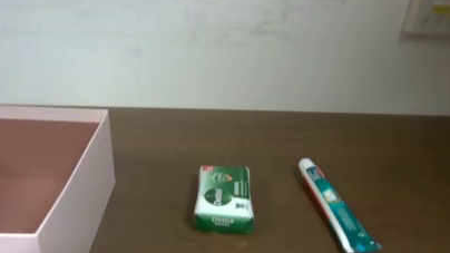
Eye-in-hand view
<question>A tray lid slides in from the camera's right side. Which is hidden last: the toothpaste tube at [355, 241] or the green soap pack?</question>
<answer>the green soap pack</answer>
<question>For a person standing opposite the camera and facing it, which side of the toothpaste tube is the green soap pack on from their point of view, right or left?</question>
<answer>right</answer>
